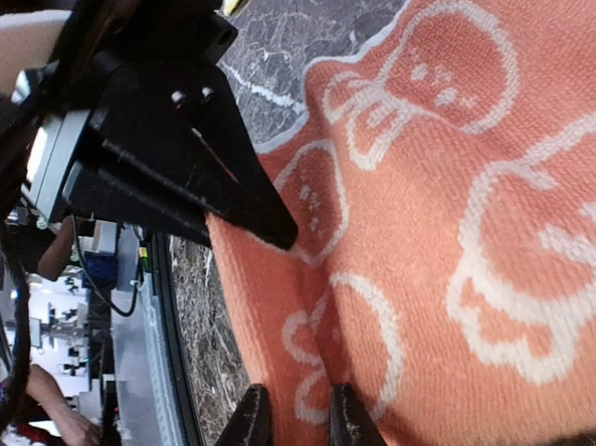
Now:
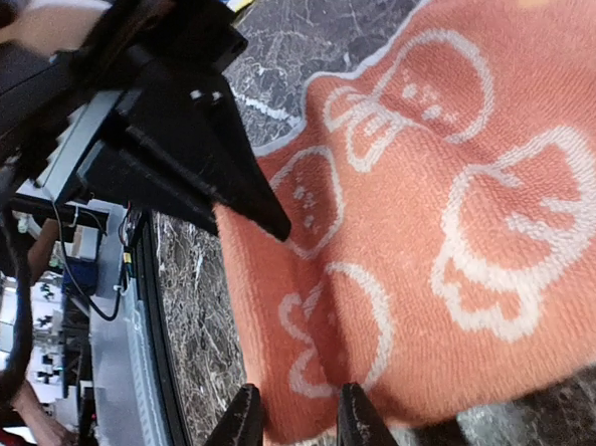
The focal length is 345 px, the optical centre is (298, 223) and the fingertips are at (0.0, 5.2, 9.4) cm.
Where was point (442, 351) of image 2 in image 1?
[458, 384]
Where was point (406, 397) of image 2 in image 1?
[416, 432]
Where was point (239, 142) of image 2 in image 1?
[237, 139]
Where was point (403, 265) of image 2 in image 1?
[414, 281]
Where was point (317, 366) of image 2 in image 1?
[322, 387]
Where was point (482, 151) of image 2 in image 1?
[507, 142]
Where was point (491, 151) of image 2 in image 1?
[518, 142]
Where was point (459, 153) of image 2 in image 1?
[479, 146]
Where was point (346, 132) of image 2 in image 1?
[347, 124]
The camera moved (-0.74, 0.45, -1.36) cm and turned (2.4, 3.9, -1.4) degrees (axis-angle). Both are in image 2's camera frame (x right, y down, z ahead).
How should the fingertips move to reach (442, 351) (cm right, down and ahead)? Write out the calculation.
Same point in image 1: (458, 384)
Lens distortion: too large to triangulate
Depth by eye ≈ 7.7 cm
Right of the camera ≈ 3.6 cm
Down from the camera ≈ 3.2 cm
Offset = (right, down, depth) - fingertips = (3.6, 3.2, 7.7) - (0.0, 5.2, 9.4) = (3.6, -2.0, -1.7) cm
Would the fingertips close on that exact spot? no
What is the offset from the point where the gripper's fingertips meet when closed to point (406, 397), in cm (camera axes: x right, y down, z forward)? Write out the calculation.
Same point in image 1: (416, 432)
Lens distortion: too large to triangulate
Depth by eye ≈ 8.2 cm
Right of the camera ≈ 2.9 cm
Down from the camera ≈ 4.7 cm
Offset = (right, down, depth) - fingertips = (2.9, 4.7, 8.2) - (0.0, 5.2, 9.4) = (2.9, -0.5, -1.2) cm
Would the fingertips close on that exact spot? maybe
